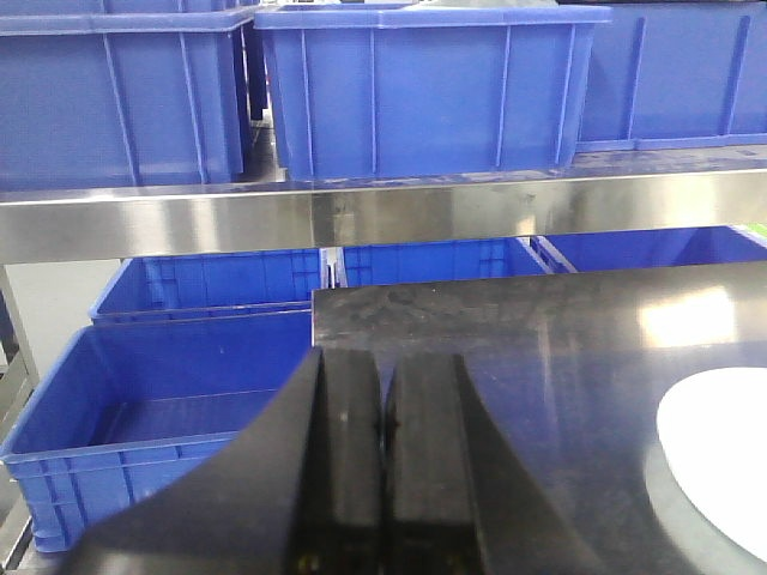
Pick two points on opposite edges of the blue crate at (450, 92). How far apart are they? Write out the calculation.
Actual size ≈ 32.9 cm
Opposite edges: (270, 92), (583, 92)
Size in pixels = 583 − 270 = 313 px
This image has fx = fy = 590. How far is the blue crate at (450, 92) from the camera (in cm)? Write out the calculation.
Depth = focal length × actual size ÷ size in pixels = 590 × 32.9 ÷ 313 = 62.0 cm
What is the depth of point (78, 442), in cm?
95.4
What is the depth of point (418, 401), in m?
0.10
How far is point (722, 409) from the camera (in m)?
0.42
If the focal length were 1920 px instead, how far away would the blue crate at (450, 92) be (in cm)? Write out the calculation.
Depth = focal length × actual size ÷ size in pixels = 1920 × 32.9 ÷ 313 = 201.8 cm
